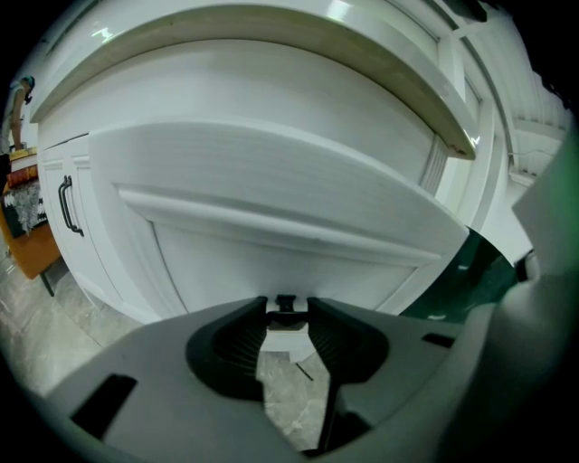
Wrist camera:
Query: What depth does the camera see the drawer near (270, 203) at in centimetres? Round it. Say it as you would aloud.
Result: Seven centimetres.
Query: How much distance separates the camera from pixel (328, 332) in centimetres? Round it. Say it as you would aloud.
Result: Seven centimetres.
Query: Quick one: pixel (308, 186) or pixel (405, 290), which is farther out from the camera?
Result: Pixel (405, 290).
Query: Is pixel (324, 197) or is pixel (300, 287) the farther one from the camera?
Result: Pixel (300, 287).
